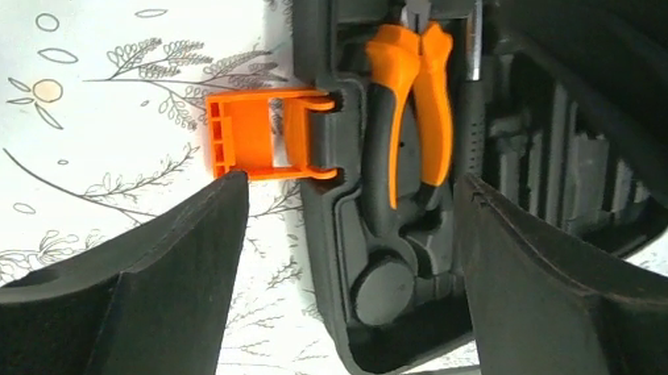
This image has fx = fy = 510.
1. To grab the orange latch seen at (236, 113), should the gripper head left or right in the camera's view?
left
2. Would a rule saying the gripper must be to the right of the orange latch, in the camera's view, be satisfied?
yes
